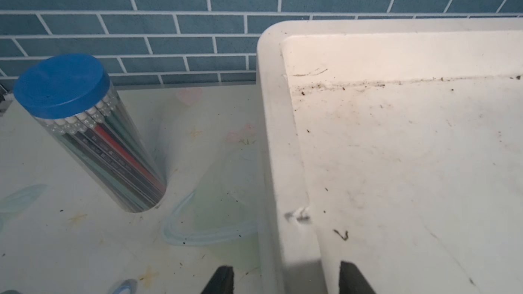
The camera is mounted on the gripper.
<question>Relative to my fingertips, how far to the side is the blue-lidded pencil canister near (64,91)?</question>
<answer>18.9cm left</answer>
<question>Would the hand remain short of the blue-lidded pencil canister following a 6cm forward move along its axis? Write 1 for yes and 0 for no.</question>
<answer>1</answer>
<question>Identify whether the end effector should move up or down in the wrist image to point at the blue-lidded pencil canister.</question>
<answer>Up</answer>
